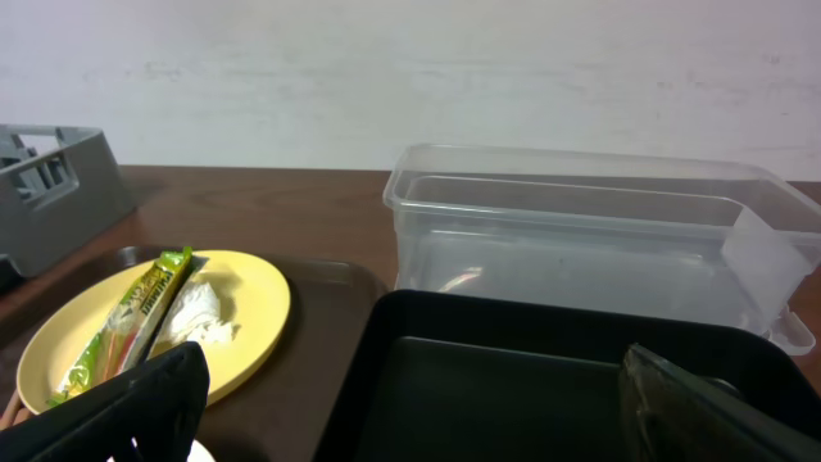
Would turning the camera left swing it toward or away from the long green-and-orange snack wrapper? toward
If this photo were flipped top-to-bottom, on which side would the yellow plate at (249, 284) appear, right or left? left
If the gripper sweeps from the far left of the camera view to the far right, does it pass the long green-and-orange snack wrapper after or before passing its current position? before
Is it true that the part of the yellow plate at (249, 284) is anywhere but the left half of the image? no
